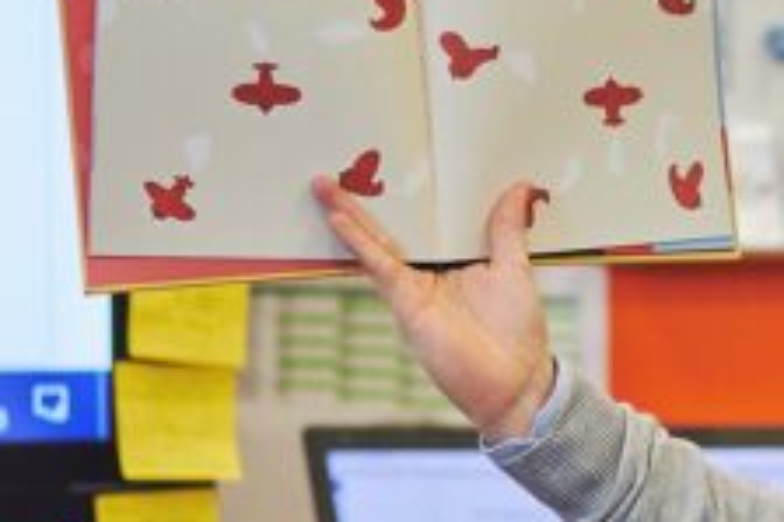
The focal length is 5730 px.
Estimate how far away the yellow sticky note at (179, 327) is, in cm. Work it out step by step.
Endpoints: (124, 327), (249, 327)
True size ≈ 9.4 cm
Size in the image = 249 - 124 = 125 px
Distance = focal length × true size / size in the image = 5730 × 9.4 / 125 = 430.9 cm
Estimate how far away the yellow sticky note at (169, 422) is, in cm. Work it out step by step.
Endpoints: (113, 422), (238, 422)
True size ≈ 9.3 cm
Size in the image = 238 - 113 = 125 px
Distance = focal length × true size / size in the image = 5730 × 9.3 / 125 = 426.3 cm
